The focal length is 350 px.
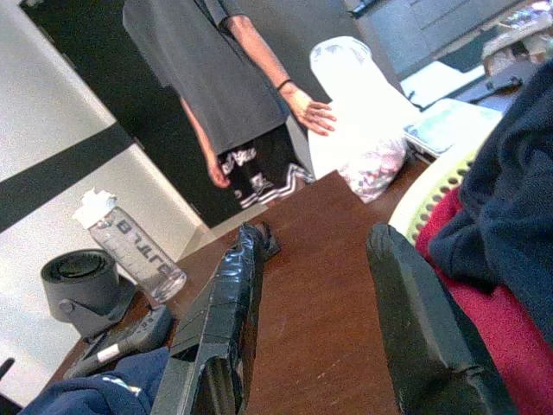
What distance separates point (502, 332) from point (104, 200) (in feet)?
2.06

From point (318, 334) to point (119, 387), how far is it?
203 mm

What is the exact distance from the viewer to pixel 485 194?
0.672 feet

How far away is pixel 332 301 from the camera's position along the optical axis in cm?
39.6

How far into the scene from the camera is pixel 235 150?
1.18 metres

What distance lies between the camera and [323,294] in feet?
1.36

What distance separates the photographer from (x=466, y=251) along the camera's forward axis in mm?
183

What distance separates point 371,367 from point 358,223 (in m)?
0.23

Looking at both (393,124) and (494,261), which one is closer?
(494,261)

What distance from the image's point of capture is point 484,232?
0.17 metres

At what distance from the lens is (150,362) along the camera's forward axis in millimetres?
402

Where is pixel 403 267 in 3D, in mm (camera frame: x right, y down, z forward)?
(28, 14, 80)

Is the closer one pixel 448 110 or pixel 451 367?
pixel 451 367

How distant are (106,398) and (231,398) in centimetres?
33.4

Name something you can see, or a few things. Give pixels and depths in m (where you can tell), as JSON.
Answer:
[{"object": "small fan", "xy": [83, 285], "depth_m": 0.668}, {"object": "person", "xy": [215, 78], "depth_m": 1.086}, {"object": "water bottle", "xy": [130, 245]}]

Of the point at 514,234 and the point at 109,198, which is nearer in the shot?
the point at 514,234

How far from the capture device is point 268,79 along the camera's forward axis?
105.8 centimetres

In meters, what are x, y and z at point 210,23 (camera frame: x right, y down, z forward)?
(-0.204, -0.543, 1.045)
